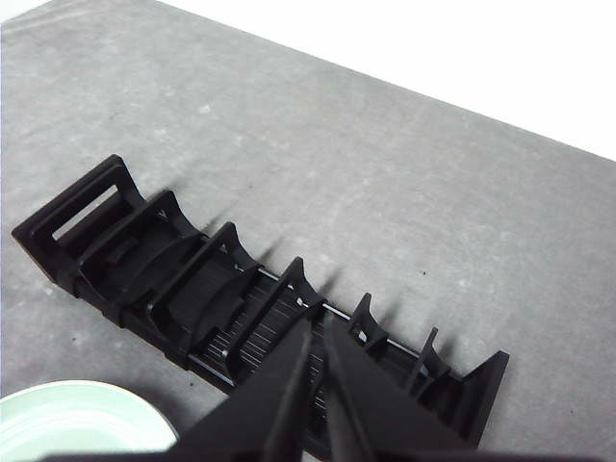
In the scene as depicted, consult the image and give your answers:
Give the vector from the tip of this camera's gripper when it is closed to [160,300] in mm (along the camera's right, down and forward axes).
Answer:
(-121, 25, 213)

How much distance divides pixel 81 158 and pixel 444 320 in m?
0.47

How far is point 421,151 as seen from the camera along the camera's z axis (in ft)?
1.85

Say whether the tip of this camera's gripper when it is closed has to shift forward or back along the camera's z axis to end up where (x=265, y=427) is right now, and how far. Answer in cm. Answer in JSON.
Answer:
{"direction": "back", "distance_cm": 5.1}

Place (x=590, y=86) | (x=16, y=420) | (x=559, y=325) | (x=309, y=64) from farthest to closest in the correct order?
1. (x=309, y=64)
2. (x=590, y=86)
3. (x=559, y=325)
4. (x=16, y=420)

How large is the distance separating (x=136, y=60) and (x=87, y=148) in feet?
0.68

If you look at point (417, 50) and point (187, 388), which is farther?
point (417, 50)

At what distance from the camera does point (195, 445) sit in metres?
0.07

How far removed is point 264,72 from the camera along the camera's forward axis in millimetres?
666

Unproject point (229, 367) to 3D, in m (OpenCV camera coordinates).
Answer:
(-0.064, 0.102, 0.322)

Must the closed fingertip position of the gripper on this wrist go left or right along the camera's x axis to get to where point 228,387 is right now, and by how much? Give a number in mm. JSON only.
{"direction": "left", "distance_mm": 72}

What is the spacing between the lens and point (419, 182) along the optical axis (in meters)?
0.53

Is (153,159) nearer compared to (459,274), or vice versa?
(459,274)

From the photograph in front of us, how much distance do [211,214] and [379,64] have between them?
35.8 centimetres

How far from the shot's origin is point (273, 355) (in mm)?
98

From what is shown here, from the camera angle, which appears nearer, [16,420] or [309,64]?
[16,420]

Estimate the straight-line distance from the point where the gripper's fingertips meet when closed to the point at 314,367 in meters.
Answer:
0.25

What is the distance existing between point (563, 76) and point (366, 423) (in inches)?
23.16

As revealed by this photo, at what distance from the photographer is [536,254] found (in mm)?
466

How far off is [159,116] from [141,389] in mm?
372

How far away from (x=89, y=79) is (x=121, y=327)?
0.42m

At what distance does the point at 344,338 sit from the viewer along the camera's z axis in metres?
0.11

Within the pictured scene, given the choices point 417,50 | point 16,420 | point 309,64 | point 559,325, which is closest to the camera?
point 16,420

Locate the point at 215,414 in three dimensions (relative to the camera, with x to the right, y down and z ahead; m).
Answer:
(-0.017, 0.032, 0.076)

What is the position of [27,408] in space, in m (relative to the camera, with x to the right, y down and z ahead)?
(-0.225, 0.140, 0.338)

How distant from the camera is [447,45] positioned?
23.04 inches

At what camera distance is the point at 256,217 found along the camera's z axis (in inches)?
19.29
